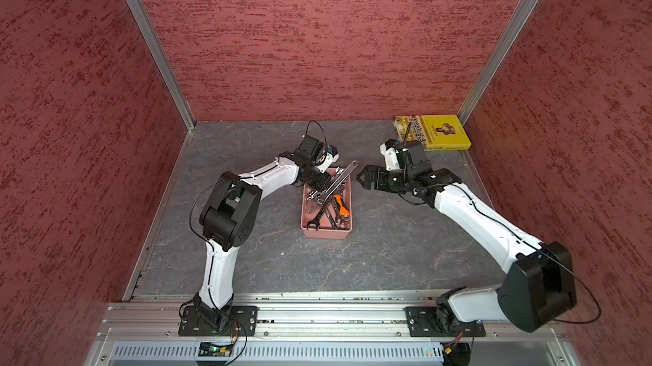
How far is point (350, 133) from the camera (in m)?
1.210
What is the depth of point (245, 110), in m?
1.224
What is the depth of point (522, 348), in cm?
76.3
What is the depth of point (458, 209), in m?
0.538
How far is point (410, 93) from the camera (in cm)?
115.2
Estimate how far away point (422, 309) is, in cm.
76.9
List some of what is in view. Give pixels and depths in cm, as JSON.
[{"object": "small open end wrench", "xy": [279, 222], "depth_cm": 94.6}, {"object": "aluminium front rail frame", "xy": [324, 336], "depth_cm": 74.6}, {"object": "yellow cardboard box", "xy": [439, 133], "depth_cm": 115.8}, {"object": "orange handled adjustable wrench", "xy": [343, 210], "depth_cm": 89.3}]
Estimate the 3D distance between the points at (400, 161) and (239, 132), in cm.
75.2
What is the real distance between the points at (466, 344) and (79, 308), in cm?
97.6
